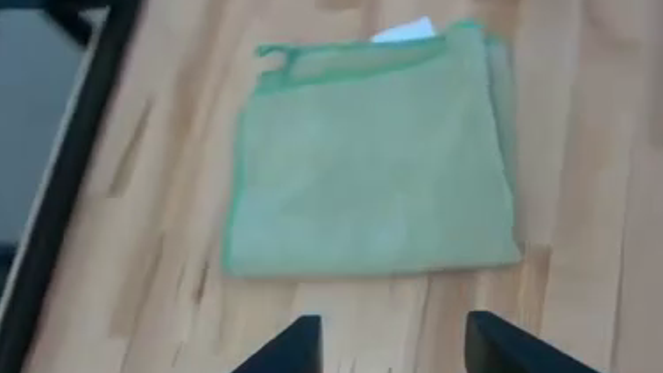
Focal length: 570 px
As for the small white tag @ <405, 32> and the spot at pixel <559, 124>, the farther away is the small white tag @ <405, 32>.
